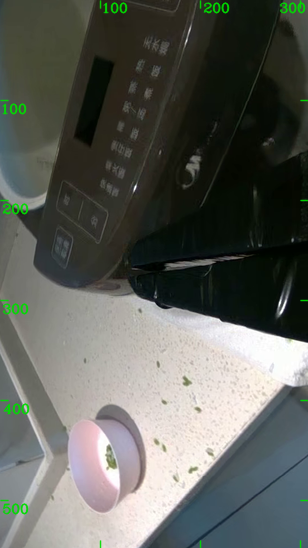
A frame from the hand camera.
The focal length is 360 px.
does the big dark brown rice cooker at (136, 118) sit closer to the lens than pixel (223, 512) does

yes

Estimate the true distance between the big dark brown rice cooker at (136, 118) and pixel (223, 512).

~69.6 centimetres

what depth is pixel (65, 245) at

~22.8 centimetres

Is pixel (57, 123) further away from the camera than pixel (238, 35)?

yes

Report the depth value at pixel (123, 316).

~48.9 centimetres

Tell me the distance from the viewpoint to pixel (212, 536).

~58.7 centimetres

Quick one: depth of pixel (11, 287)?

~76.9 centimetres

